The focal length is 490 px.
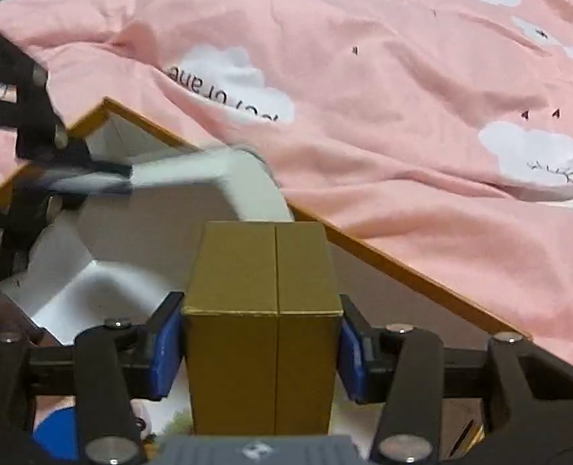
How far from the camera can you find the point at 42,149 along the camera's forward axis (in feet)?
0.614

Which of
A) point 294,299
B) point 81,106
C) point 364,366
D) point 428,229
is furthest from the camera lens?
point 81,106

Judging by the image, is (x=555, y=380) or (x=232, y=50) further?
(x=232, y=50)

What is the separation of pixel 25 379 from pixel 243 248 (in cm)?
8.1

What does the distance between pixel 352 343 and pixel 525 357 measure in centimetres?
4.2

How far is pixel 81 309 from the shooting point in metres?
0.333

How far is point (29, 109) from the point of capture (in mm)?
175

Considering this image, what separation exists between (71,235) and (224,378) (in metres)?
0.236

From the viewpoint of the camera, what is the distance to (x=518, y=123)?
49.8 cm

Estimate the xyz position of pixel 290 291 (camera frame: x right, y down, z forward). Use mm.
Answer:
(1, 16, 134)

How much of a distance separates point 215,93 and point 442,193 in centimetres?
24.5

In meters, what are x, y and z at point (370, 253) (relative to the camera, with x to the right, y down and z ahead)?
(0.038, 0.010, 0.227)

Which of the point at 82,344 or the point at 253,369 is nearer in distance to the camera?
the point at 82,344

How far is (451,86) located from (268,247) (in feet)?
1.330

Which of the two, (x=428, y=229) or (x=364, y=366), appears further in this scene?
(x=428, y=229)

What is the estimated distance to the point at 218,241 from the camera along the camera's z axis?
154 millimetres

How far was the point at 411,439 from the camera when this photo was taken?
2.54 inches

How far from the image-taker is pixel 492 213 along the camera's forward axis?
386 millimetres

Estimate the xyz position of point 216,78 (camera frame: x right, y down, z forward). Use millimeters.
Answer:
(-71, -158, 495)

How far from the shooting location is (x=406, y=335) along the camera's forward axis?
0.349 feet

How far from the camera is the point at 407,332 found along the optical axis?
0.354ft

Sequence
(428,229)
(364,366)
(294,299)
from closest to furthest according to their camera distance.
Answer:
(364,366), (294,299), (428,229)

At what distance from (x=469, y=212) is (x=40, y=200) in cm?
31.9
